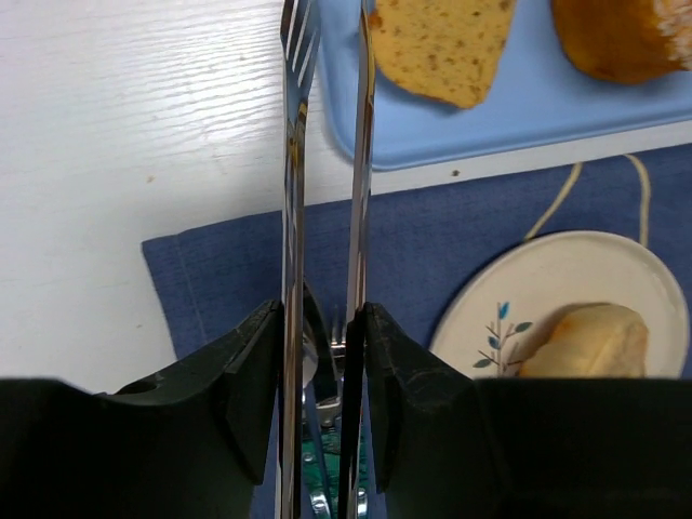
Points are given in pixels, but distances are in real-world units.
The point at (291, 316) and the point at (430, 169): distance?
Best guess: 16.3 centimeters.

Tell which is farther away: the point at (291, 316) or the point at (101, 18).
the point at (101, 18)

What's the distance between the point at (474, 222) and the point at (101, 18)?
Just about 23.6 centimeters.

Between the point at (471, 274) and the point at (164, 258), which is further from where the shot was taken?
The more distant is the point at (471, 274).

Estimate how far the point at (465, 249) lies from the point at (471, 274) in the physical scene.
Straight line: 2.0 centimeters.

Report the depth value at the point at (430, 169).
About 26.6 centimeters from the camera.

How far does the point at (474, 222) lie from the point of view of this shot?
Its depth is about 27.0 centimeters.

